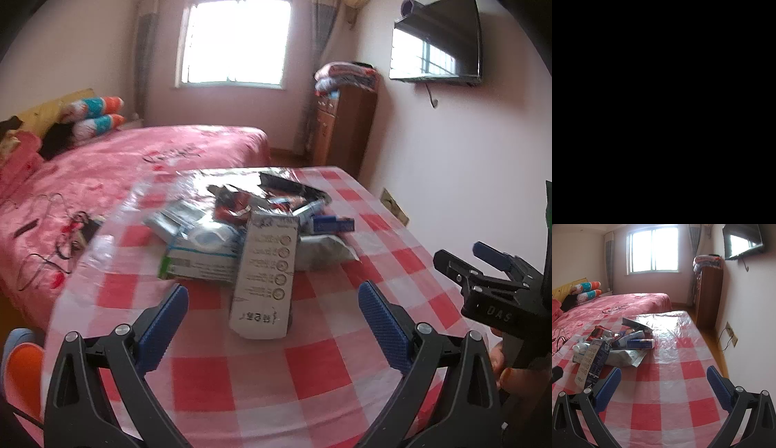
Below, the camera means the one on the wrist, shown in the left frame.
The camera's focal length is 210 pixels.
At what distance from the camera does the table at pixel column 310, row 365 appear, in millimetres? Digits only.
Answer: 169
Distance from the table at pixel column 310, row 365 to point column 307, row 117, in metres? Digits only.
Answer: 2.664
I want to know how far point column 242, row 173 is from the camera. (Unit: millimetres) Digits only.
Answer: 525
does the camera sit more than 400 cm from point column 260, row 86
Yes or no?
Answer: No.
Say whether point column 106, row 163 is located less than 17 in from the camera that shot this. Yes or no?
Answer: No.
